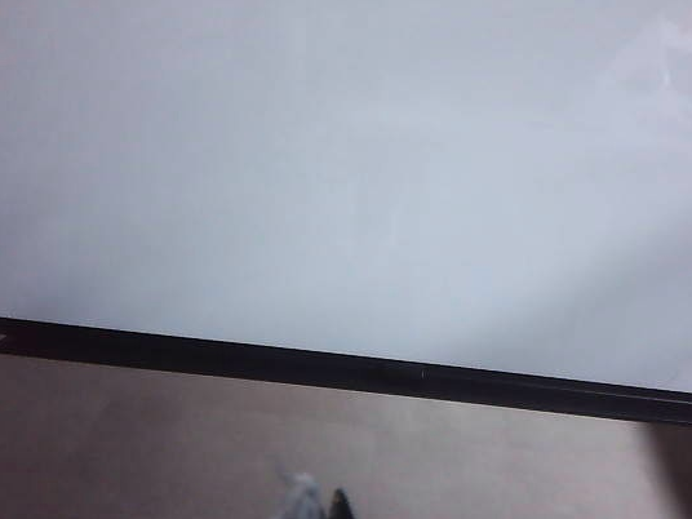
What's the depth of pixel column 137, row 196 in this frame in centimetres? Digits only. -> 42.8
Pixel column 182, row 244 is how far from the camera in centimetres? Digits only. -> 44.4
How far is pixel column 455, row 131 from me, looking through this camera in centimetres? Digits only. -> 38.2
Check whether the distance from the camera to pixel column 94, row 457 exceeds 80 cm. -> Nope.
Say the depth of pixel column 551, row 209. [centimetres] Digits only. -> 40.3
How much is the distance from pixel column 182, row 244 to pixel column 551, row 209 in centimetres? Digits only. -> 26.9
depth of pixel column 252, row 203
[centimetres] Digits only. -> 42.2
